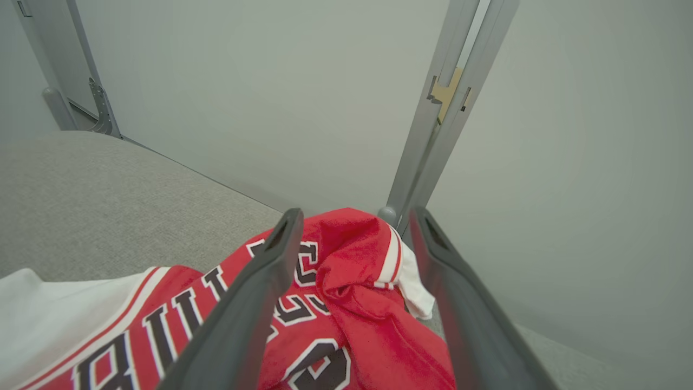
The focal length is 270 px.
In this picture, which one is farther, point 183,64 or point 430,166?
point 183,64

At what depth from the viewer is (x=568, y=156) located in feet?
1.224

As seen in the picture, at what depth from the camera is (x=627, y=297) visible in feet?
1.394

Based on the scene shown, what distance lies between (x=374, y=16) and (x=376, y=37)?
0.090 ft

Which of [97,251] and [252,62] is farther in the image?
[252,62]

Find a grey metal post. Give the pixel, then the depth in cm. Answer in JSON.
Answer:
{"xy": [438, 119], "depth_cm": 42.9}

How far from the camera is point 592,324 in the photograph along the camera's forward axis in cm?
47.3

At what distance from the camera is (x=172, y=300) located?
20.3 centimetres

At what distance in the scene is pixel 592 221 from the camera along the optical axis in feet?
1.304

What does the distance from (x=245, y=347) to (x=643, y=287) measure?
24.58 inches

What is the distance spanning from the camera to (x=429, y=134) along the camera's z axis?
445 mm

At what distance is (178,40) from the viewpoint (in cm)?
57.7

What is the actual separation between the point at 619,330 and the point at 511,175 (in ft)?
1.193

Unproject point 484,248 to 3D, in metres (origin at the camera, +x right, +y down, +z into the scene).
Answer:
(0.259, 0.103, 0.497)

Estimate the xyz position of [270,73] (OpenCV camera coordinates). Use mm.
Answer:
(-144, -232, 516)

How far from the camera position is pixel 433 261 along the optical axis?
8.4 cm

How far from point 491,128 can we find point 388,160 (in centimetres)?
17.5

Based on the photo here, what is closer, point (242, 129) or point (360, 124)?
point (360, 124)
